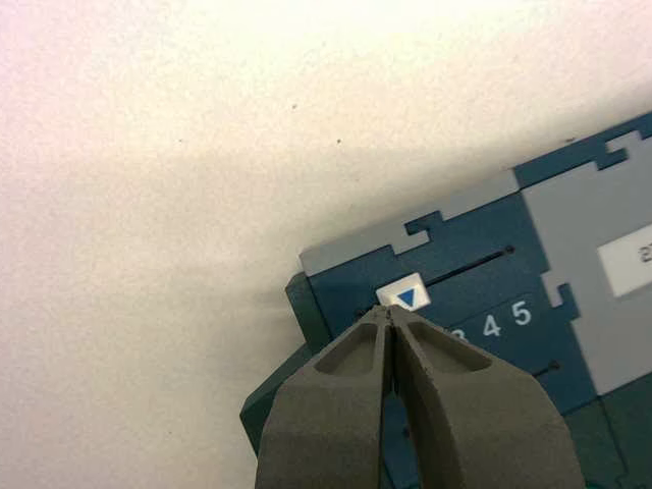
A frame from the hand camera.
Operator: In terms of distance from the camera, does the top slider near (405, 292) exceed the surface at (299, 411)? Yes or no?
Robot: Yes.
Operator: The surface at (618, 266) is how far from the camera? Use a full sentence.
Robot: The surface at (618, 266) has a depth from the camera of 18.8cm.
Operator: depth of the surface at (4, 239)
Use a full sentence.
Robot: The surface at (4, 239) appears at a camera distance of 26.6cm.
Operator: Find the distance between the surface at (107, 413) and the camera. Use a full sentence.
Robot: Seen from the camera, the surface at (107, 413) lies at a depth of 26.7cm.
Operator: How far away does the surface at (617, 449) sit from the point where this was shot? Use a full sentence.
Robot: The surface at (617, 449) sits 18.6cm from the camera.
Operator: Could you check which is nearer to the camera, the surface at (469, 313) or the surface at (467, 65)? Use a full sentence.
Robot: Of the surface at (469, 313) and the surface at (467, 65), the one in front from the camera's view is the surface at (469, 313).
